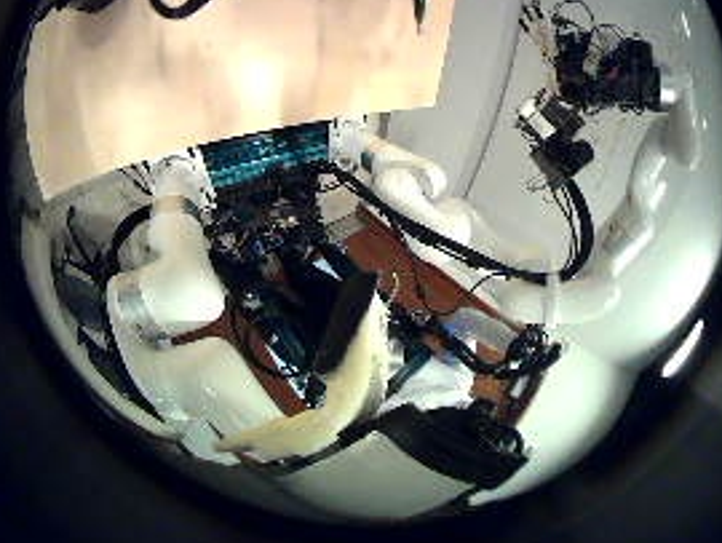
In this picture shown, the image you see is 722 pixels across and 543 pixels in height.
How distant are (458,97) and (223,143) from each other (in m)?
1.177

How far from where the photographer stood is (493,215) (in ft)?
3.563

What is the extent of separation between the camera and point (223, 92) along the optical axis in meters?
0.210

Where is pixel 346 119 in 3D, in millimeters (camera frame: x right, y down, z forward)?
(-47, -398, 438)

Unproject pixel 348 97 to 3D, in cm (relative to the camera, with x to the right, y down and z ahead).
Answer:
(-3.5, -39.1, 34.9)

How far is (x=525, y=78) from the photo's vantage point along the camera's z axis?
45.2 cm

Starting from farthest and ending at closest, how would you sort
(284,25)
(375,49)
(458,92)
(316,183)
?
(458,92), (316,183), (375,49), (284,25)

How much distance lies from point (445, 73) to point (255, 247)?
4.262 ft

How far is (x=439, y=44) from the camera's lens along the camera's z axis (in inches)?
12.78

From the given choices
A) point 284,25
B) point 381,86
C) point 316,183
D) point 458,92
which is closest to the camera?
point 284,25

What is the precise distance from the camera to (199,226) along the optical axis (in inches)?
10.90

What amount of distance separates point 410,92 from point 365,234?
4.847 feet

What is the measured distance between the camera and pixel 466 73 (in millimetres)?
613

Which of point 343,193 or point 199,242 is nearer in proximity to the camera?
point 199,242

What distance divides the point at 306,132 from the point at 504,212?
116.1cm

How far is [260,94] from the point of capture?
24.9cm

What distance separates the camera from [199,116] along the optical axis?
223mm

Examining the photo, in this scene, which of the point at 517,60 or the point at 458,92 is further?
the point at 458,92

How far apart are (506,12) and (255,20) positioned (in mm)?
1144

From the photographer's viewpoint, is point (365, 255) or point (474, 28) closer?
point (474, 28)

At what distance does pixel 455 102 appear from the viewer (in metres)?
0.784

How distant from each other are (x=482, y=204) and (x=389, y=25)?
1131 millimetres

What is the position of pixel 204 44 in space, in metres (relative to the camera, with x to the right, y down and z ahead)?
(-0.269, -0.291, 0.123)
